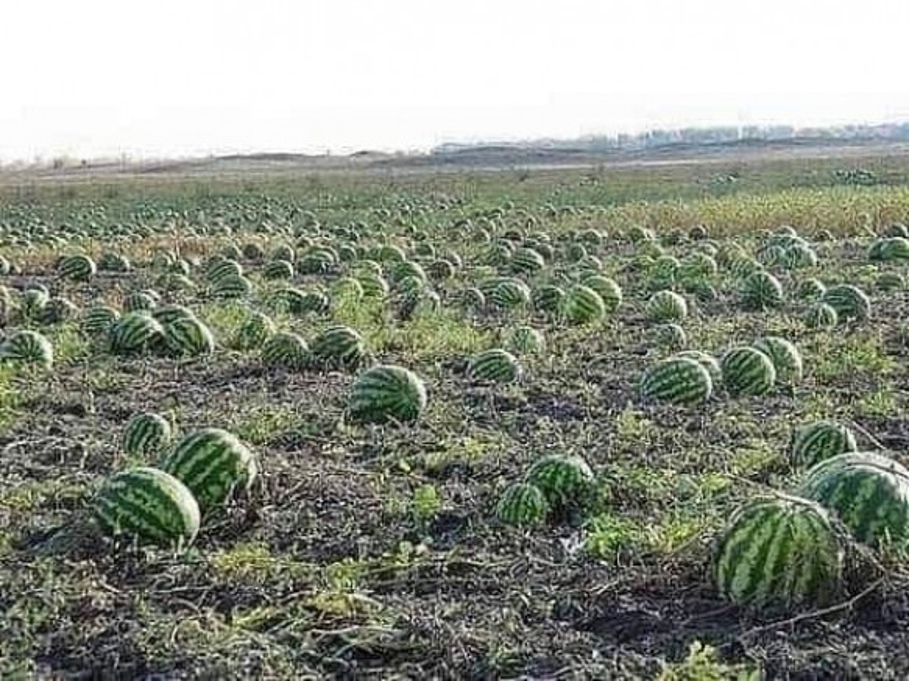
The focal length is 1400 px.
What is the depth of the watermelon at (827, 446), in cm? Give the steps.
Edge pixels: (789, 459), (854, 434)
Real size ~ 37.8 cm
Size in pixels = sqrt((854 - 789)**2 + (459 - 434)**2) = 70 px
Depth = focal length * real size / size in pixels = 1400 * 37.8 / 70 = 756.0 cm
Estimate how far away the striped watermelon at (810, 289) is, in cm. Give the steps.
Edge pixels: (795, 288), (826, 288)
Real size ~ 33.4 cm
Size in pixels = 826 - 795 = 31 px
Depth = focal length * real size / size in pixels = 1400 * 33.4 / 31 = 1508.4 cm
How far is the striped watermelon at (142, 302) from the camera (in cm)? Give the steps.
Edge pixels: (123, 303), (157, 301)
Real size ~ 38.6 cm
Size in pixels = sqrt((157 - 123)**2 + (303 - 301)**2) = 34 px
Depth = focal length * real size / size in pixels = 1400 * 38.6 / 34 = 1589.4 cm
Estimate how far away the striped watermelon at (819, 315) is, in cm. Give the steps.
Edge pixels: (803, 317), (838, 317)
Real size ~ 32.4 cm
Size in pixels = 838 - 803 = 35 px
Depth = focal length * real size / size in pixels = 1400 * 32.4 / 35 = 1296.0 cm
